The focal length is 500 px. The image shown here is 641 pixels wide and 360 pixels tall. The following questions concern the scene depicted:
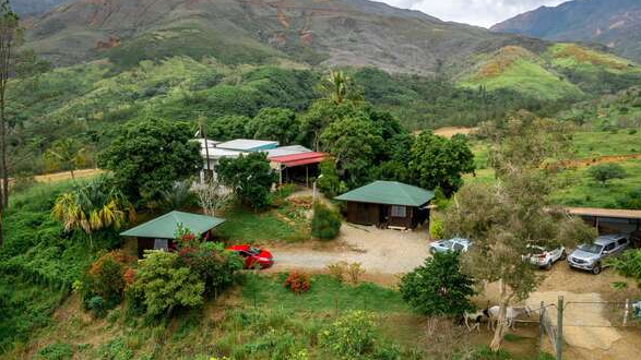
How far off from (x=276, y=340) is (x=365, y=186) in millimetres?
13260

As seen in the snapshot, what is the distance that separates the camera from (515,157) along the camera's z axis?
19448mm

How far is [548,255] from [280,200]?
45.9 feet

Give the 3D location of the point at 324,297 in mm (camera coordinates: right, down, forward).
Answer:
(156, 4294, 18204)

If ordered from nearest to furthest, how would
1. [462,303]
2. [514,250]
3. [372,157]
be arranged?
[514,250]
[462,303]
[372,157]

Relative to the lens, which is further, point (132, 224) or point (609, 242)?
point (132, 224)

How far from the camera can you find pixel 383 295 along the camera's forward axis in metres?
18.0

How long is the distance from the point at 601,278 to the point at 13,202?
1168 inches

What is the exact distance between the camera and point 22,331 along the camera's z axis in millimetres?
19310

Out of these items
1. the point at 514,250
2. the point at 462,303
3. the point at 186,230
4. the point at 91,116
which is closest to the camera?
the point at 514,250

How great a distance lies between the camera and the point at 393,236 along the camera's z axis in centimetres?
2459

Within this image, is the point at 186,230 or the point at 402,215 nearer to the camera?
the point at 186,230

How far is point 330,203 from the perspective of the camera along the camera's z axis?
28596mm

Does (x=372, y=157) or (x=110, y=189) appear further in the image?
(x=372, y=157)

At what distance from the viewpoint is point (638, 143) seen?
40.6m

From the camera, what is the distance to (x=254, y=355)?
619 inches

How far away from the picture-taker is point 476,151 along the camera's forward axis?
46750 mm

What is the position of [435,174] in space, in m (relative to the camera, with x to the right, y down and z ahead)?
(6.23, -0.33, 27.04)

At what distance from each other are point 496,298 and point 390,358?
5.42 metres

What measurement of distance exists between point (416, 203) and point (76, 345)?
1599 centimetres

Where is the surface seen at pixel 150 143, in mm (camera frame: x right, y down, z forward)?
(-8240, -1770, 23813)

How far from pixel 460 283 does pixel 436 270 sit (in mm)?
793

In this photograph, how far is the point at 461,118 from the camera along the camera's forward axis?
72238mm
